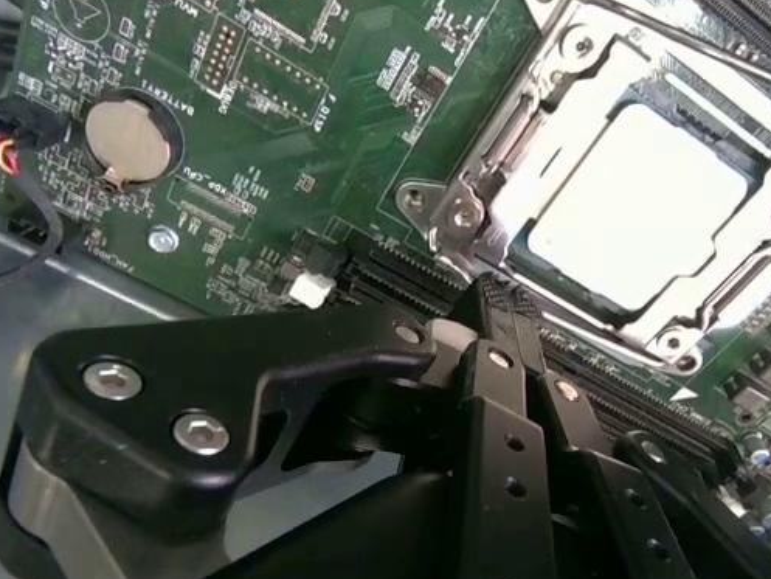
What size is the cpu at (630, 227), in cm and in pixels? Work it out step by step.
Physical size ≈ 4.4 cm
Edges: (587, 288), (695, 138)
Size in pixels = √((695 - 587)² + (288 - 138)²) = 185 px
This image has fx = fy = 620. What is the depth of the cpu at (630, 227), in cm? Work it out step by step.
Depth = focal length × physical size / size in pixels = 620 × 4.4 / 185 = 14.7 cm
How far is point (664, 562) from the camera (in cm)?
8.1
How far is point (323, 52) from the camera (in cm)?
13.9
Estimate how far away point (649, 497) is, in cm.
9.5
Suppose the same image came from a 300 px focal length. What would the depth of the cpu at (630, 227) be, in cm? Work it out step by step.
Depth = focal length × physical size / size in pixels = 300 × 4.4 / 185 = 7.1 cm
